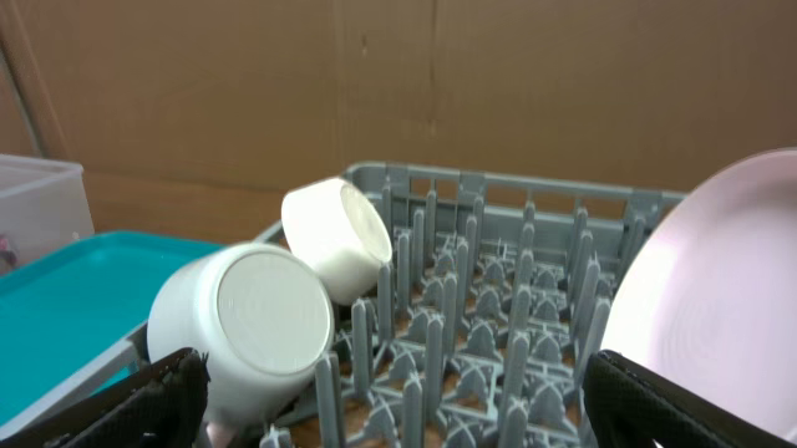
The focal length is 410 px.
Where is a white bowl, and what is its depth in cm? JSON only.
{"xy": [255, 316], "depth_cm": 24.3}
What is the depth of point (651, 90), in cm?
50.1
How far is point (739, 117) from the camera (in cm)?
48.7
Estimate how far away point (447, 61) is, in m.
0.56
